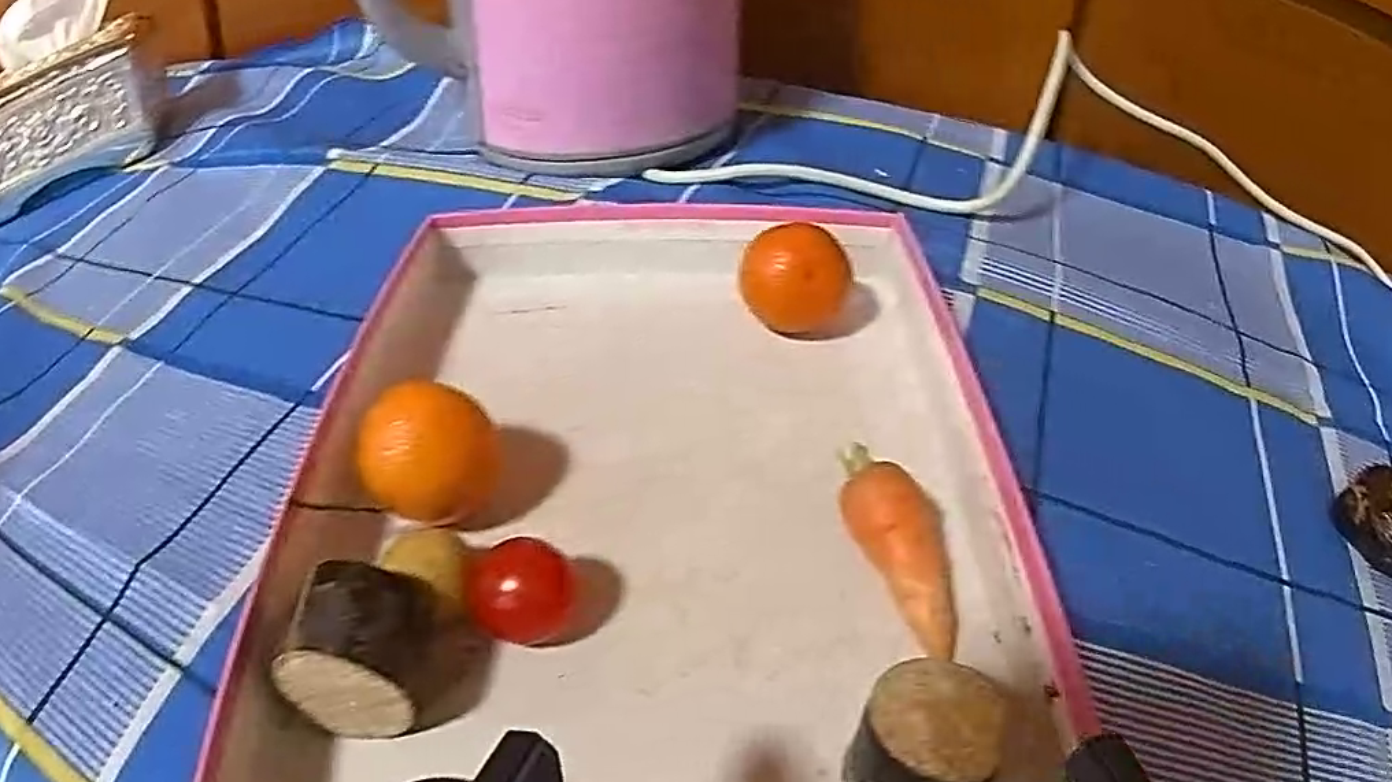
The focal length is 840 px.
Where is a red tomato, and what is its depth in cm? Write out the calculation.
Location: (515, 585)
Opposite edges: (519, 537), (519, 642)
Apparent span = 642 - 537 = 105 px
Actual span ≈ 2.5 cm
Depth = focal length × actual span / apparent span = 840 × 2.5 / 105 = 20.0 cm
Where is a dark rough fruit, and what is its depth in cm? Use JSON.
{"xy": [1383, 510], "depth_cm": 26.0}
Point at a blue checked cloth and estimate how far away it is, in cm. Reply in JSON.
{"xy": [104, 356], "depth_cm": 27.4}
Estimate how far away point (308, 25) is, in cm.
55.4
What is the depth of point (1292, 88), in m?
0.420
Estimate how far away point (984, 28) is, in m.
0.456
